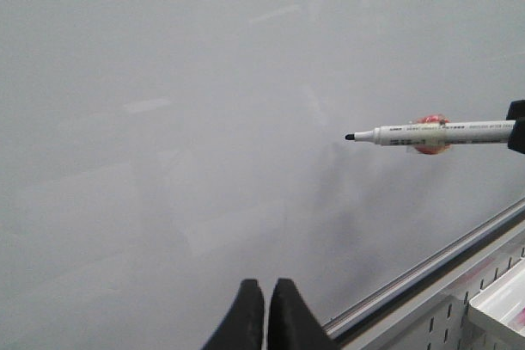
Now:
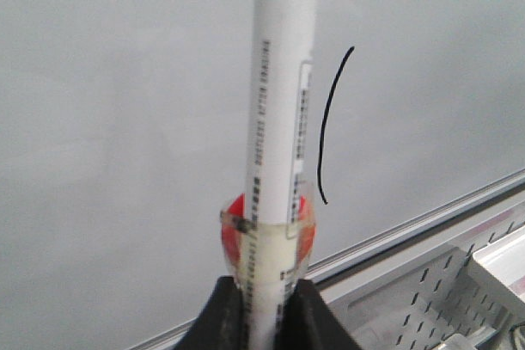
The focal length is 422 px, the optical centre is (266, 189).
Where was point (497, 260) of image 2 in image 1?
[493, 304]
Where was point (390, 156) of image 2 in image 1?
[376, 222]
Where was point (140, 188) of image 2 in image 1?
[205, 266]
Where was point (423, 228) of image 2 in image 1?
[417, 279]
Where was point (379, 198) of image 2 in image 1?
[375, 256]
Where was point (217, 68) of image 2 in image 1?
[249, 176]
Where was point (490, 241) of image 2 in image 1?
[481, 287]
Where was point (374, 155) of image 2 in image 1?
[364, 222]
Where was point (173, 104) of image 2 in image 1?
[224, 204]
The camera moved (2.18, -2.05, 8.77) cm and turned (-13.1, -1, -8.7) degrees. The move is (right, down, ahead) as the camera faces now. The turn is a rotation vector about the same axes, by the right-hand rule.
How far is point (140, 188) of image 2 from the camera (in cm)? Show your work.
Same point in image 1: (205, 266)
Lens distortion: small
Corrected for the turn = (205, 266) rotated by (13.1, 1, 8.7) degrees = (210, 160)
Parallax in x = 210 − 140 = 70 px
Pixels from centre = 210 − 266 = -56 px
Depth = (focal length × move right − pixels from centre × move ahead) ÷ parallax = (422 × 2.18 − (-56) × 8.77) ÷ 70 = (919.96 − (-491.12)) ÷ 70 = 1411.08 ÷ 70 = 20.2 cm
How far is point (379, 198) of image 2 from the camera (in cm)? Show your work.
Same point in image 1: (375, 256)
Lens distortion: small
Corrected for the turn = (375, 256) rotated by (13.1, 1, 8.7) degrees = (377, 175)
Parallax in y = 175 − 198 = -23 px
Pixels from centre = 175 − 189 = -14 px
Depth = (focal length × move down − pixels from centre × move ahead) ÷ parallax = (422 × (-2.05) − (-14) × 8.77) ÷ (-23) = (-865.1 − (-122.78)) ÷ (-23) = -742.32 ÷ (-23) = 32.3 cm
